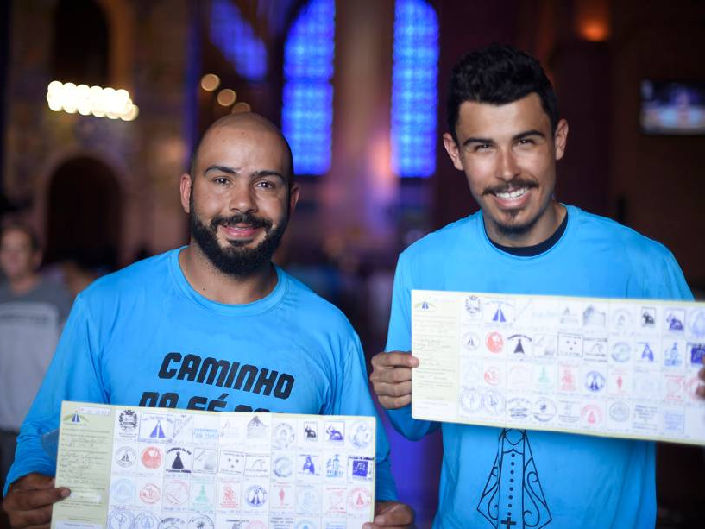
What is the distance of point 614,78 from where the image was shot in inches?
319

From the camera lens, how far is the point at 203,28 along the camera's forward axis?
14.5 m

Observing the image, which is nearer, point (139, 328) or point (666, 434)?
point (666, 434)

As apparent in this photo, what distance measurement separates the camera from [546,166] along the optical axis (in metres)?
1.58

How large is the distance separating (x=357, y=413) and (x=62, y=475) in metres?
0.71

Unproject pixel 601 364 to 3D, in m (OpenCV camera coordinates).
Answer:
(0.54, 0.22, 1.41)

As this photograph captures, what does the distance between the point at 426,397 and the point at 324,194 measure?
85.5 feet

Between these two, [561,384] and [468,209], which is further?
[468,209]

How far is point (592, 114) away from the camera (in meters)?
8.30

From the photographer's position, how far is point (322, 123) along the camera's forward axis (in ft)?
93.3

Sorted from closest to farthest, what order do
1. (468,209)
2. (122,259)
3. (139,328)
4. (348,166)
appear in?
1. (139,328)
2. (468,209)
3. (122,259)
4. (348,166)

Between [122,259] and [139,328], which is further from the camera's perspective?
[122,259]

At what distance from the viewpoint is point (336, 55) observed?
85.9 feet

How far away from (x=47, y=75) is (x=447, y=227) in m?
13.8

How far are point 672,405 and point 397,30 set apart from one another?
28.3 meters

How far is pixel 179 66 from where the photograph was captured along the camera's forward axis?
1349cm

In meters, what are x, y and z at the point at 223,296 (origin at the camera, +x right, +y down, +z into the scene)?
(-0.35, 0.09, 1.76)

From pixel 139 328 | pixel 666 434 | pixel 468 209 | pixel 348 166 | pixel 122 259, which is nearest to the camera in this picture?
pixel 666 434

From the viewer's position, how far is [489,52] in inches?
63.7

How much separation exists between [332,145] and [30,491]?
26372mm

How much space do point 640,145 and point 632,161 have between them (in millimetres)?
203

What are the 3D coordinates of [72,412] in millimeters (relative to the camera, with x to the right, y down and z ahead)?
(-627, 330, 1461)

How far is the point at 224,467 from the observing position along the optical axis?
1450mm
